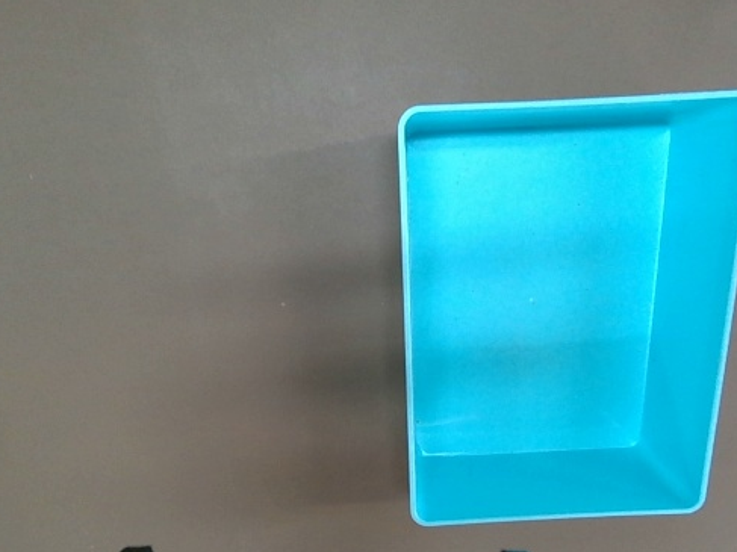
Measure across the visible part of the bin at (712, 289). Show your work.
True size ~ 25.8 cm
Opposite edges: (405, 314), (734, 303)
Size in the image = sqrt((734 - 405)**2 + (314 - 303)**2) = 329 px
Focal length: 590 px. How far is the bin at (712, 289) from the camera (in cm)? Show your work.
Distance = focal length * true size / size in the image = 590 * 25.8 / 329 = 46.3 cm
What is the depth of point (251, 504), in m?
0.586
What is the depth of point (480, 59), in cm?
46.7
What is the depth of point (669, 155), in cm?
48.7
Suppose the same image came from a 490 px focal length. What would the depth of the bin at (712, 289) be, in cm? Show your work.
Distance = focal length * true size / size in the image = 490 * 25.8 / 329 = 38.4 cm
